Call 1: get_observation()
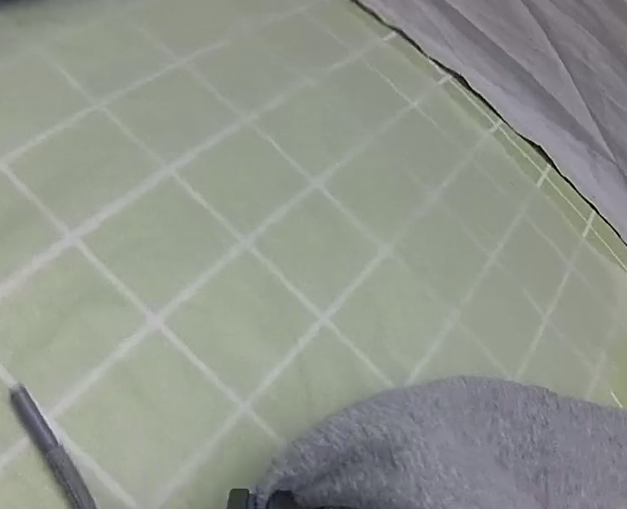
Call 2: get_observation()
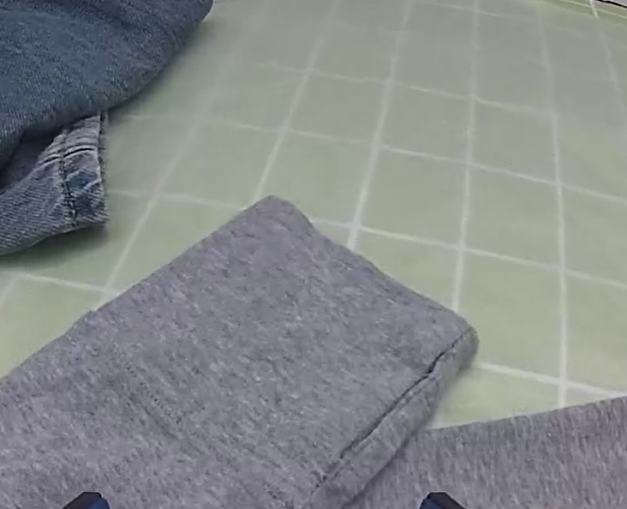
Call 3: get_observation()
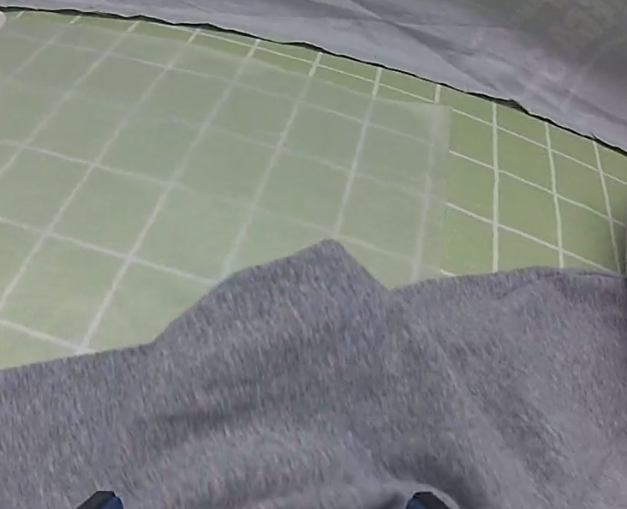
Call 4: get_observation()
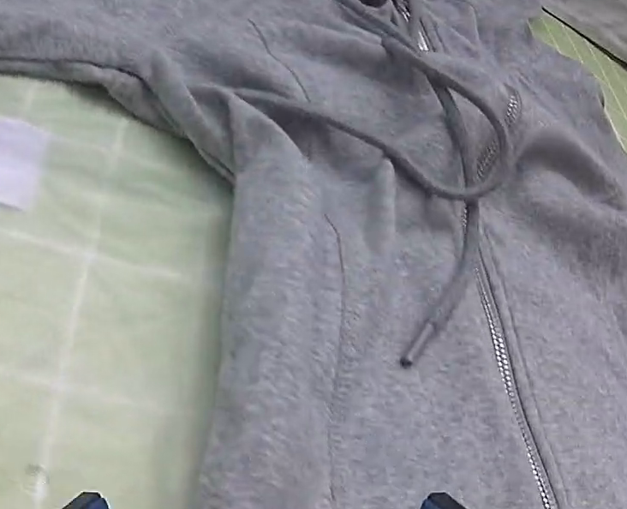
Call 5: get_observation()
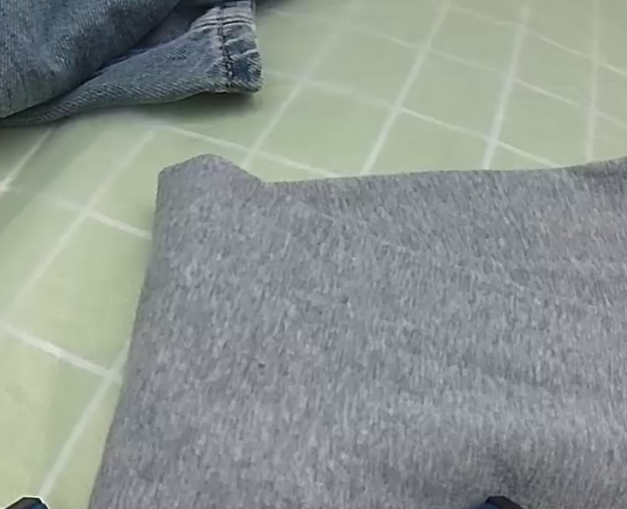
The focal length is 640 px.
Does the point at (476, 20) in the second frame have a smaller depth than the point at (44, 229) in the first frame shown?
no

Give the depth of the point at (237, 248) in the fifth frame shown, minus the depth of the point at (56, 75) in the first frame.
-60 millimeters

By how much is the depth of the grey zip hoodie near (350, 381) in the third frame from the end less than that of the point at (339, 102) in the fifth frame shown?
34 millimeters

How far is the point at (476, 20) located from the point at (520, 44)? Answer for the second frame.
30 millimeters

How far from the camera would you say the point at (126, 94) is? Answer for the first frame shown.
235 millimeters

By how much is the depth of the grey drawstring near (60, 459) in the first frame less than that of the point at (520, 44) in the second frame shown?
164 millimeters

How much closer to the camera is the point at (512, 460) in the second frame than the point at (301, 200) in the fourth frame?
63 millimeters

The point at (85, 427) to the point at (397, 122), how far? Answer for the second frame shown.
178 millimeters

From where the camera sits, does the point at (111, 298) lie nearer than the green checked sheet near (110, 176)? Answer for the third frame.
yes

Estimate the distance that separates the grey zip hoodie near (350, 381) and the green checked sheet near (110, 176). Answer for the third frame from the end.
147 millimeters

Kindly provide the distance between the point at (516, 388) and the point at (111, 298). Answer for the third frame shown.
156 millimeters

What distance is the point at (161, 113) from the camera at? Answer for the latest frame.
230 millimeters

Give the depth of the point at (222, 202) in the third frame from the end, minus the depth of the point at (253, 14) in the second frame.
-48 millimeters

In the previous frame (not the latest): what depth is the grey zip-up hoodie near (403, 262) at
251 millimeters

